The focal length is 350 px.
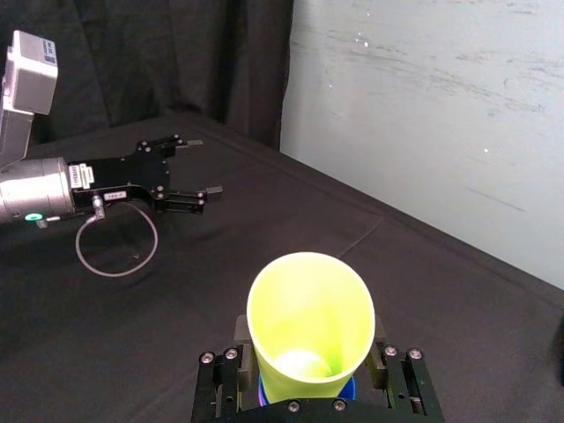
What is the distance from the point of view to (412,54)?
0.705m

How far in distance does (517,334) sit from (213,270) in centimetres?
35.6

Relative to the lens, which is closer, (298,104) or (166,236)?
(166,236)

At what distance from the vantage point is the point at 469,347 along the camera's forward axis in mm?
363

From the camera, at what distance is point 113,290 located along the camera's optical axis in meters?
0.398

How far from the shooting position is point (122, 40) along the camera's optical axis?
702 millimetres

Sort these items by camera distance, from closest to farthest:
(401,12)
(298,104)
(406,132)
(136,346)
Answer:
1. (136,346)
2. (401,12)
3. (406,132)
4. (298,104)

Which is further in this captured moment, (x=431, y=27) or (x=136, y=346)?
(x=431, y=27)

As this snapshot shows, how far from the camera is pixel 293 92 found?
0.975 metres

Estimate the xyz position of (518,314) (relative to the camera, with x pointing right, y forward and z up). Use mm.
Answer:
(273, 403, -114)

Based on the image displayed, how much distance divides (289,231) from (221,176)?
0.189m

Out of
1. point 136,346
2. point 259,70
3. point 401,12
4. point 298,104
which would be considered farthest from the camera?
point 298,104

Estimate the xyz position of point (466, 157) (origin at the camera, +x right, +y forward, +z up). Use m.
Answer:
(0.370, 0.705, 0.122)

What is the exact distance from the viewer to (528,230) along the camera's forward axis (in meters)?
0.674

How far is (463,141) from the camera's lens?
69.9cm

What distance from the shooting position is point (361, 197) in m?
0.587

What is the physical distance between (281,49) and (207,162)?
1.116ft

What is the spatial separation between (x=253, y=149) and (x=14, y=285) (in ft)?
1.502

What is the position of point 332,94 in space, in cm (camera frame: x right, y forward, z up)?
(12.1, 88.6, 31.3)

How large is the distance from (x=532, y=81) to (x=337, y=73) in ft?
1.357

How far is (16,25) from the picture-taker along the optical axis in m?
0.587

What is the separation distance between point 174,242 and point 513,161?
2.036 ft
